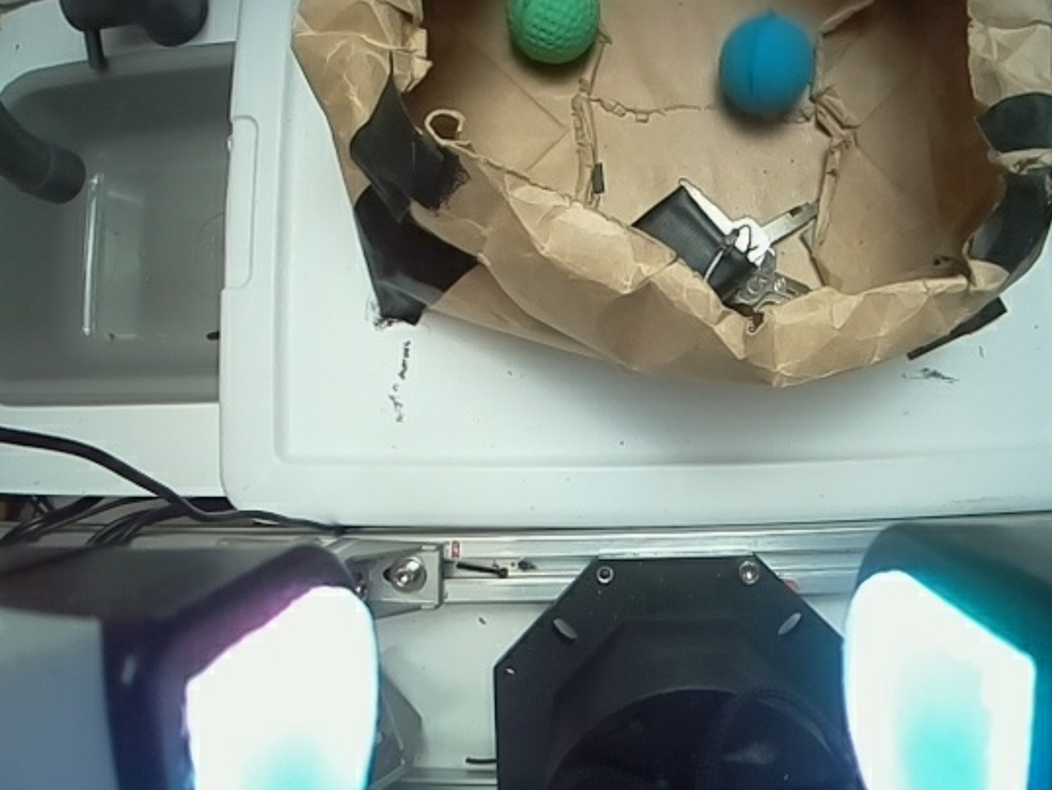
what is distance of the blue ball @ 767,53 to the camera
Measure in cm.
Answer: 27.1 centimeters, roughly.
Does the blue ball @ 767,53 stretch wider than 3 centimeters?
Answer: Yes
